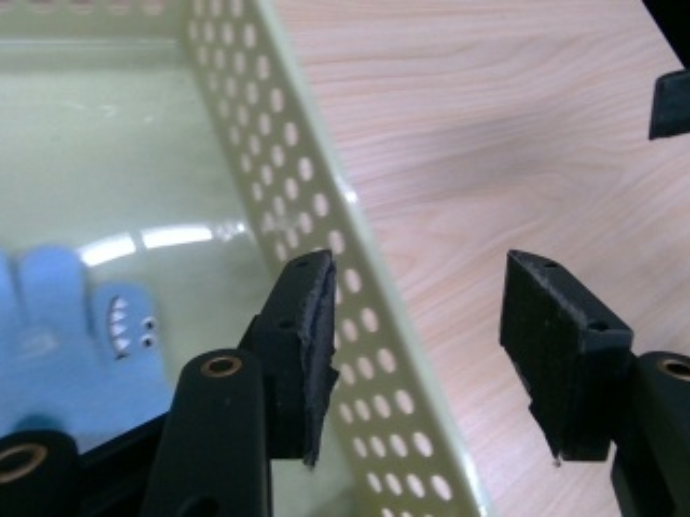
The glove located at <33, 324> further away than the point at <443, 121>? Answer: No
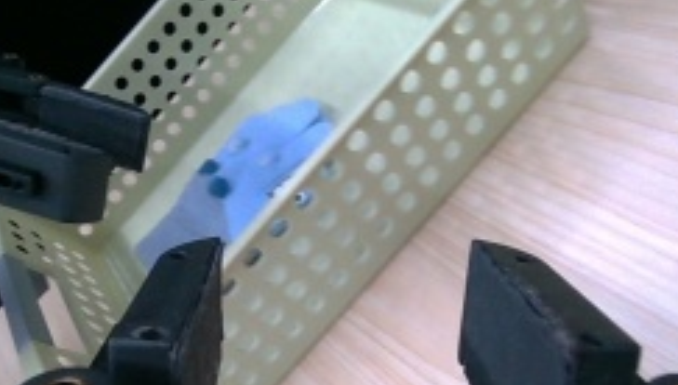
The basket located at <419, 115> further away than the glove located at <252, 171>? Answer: No
